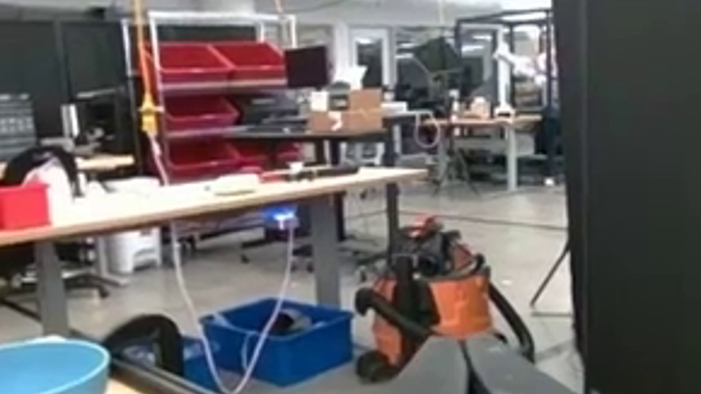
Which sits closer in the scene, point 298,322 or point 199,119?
point 298,322

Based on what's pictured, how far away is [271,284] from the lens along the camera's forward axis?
4.032m

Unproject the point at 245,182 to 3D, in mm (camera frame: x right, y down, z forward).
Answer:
(-382, -50, 2886)

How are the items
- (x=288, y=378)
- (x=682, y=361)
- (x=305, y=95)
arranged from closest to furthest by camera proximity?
(x=682, y=361) → (x=288, y=378) → (x=305, y=95)

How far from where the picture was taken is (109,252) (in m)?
4.423

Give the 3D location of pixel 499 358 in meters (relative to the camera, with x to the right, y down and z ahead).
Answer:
(0.018, 0.020, 0.094)

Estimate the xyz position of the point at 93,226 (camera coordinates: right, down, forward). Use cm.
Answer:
(-74.5, 8.7, 229.8)

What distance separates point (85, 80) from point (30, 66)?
30.3 cm

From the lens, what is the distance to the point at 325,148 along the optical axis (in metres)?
4.082

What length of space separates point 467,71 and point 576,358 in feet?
10.292

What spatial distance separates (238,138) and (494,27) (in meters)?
2.237

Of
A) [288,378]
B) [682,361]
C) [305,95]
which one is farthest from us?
[305,95]

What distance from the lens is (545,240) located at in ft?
15.227

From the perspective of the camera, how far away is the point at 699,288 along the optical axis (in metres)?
2.055

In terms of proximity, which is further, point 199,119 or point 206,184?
point 199,119

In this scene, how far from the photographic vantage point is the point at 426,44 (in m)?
5.700

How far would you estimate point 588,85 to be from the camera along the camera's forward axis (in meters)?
2.453

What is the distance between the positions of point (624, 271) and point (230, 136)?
274.5 centimetres

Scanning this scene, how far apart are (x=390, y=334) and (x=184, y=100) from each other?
254.0cm

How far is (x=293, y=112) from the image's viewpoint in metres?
4.645

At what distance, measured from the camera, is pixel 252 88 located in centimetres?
493.1

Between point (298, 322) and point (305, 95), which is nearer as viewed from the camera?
point (298, 322)

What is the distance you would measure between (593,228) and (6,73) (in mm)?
3373
